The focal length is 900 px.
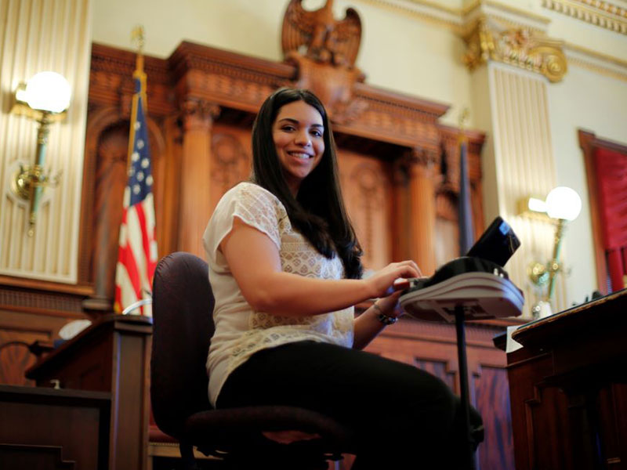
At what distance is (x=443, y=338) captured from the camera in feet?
14.2

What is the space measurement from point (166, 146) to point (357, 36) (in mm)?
1609

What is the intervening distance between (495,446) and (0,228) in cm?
282

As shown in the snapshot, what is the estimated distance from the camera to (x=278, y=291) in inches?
66.8

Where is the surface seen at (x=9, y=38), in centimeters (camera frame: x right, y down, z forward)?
(-177, -114, 525)

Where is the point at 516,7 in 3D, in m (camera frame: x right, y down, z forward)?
(1.68, -1.89, 7.48)

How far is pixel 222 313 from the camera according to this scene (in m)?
1.82

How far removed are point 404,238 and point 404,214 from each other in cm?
19

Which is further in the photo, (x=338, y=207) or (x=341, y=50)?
(x=341, y=50)

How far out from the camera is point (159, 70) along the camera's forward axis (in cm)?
587

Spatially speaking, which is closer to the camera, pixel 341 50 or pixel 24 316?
pixel 24 316

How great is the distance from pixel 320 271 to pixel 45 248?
11.4ft

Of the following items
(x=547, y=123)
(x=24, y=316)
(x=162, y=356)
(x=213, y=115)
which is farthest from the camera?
(x=547, y=123)

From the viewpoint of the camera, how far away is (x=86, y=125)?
5594mm

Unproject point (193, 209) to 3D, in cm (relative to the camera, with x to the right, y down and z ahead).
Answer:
(-74, -16, 559)

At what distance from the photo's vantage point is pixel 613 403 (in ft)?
9.44

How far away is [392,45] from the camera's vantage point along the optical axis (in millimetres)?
6973

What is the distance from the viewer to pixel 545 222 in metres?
6.92

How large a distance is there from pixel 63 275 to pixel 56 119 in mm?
916

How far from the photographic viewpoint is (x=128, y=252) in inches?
203

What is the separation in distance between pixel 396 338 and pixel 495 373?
0.59m

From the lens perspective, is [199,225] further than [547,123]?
No

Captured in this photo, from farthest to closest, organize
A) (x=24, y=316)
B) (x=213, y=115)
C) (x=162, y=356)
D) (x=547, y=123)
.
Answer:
(x=547, y=123)
(x=213, y=115)
(x=24, y=316)
(x=162, y=356)
